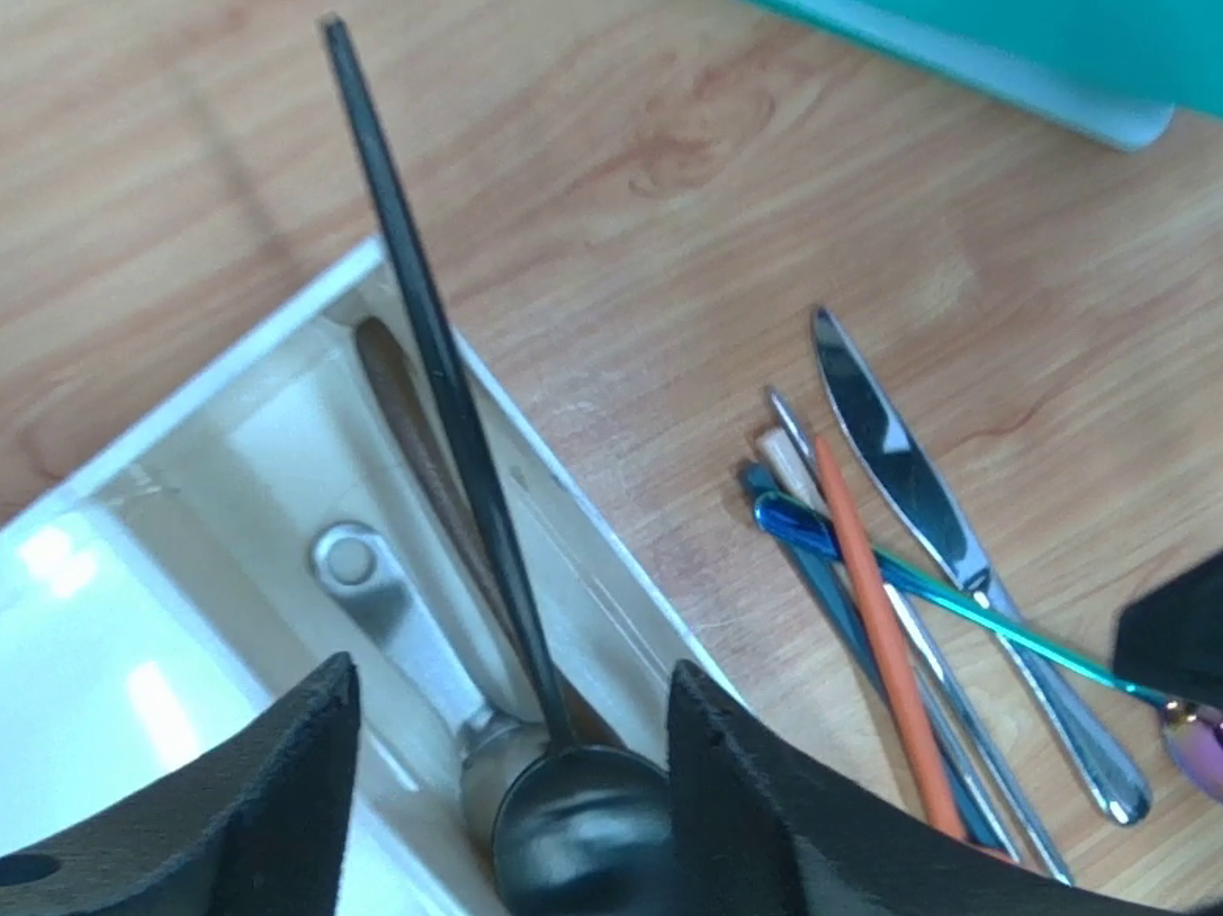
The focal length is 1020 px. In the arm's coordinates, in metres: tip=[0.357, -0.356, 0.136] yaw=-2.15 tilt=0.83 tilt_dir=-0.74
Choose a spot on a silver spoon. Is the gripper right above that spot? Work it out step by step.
Silver spoon: pixel (382, 591)
Where the gripper would land: (435, 603)
Error right in the image ≈ -0.013 m
Error up in the image ≈ 0.003 m
Image right, in the arm's axes = (cos(yaw), sin(yaw)) = (cos(-2.15), sin(-2.15)) = (-0.547, -0.837)
Image up, in the arm's axes = (-sin(yaw), cos(yaw)) = (0.837, -0.547)
Move = error right × image right + error up × image up = -0.013 × (-0.547, -0.837) + 0.003 × (0.837, -0.547) = (0.010, 0.009) m
New position = tip + move = (0.357, -0.356) + (0.010, 0.009) = (0.367, -0.347) m
Length of the move = √(0.010² + 0.009²) = 0.013 m
Lined up (within 0.02 m)? 0.013 < 0.02, so yes
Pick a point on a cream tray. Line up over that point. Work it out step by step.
Cream tray: pixel (209, 456)
Where the gripper would land: (435, 603)
Error right in the image ≈ -0.057 m
Error up in the image ≈ 0.038 m
Image right, in the arm's axes = (cos(yaw), sin(yaw)) = (cos(-2.15), sin(-2.15)) = (-0.547, -0.837)
Image up, in the arm's axes = (-sin(yaw), cos(yaw)) = (0.837, -0.547)
Move = error right × image right + error up × image up = -0.057 × (-0.547, -0.837) + 0.038 × (0.837, -0.547) = (0.063, 0.027) m
New position = tip + move = (0.357, -0.356) + (0.063, 0.027) = (0.420, -0.329) m
Length of the move = √(0.063² + 0.027²) = 0.069 m
Lined up already (within 0.02 m)? 0.069 ≥ 0.02, so no
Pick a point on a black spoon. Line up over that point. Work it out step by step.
Black spoon: pixel (583, 844)
Where the gripper would land: (435, 603)
Error right in the image ≈ 0.030 m
Error up in the image ≈ -0.049 m
Image right, in the arm's axes = (cos(yaw), sin(yaw)) = (cos(-2.15), sin(-2.15)) = (-0.547, -0.837)
Image up, in the arm's axes = (-sin(yaw), cos(yaw)) = (0.837, -0.547)
Move = error right × image right + error up × image up = 0.030 × (-0.547, -0.837) + (-0.049) × (0.837, -0.547) = (-0.057, 0.002) m
New position = tip + move = (0.357, -0.356) + (-0.057, 0.002) = (0.300, -0.354) m
Length of the move = √((-0.057)² + 0.002²) = 0.057 m
Lined up already (within 0.02 m)? 0.057 ≥ 0.02, so no
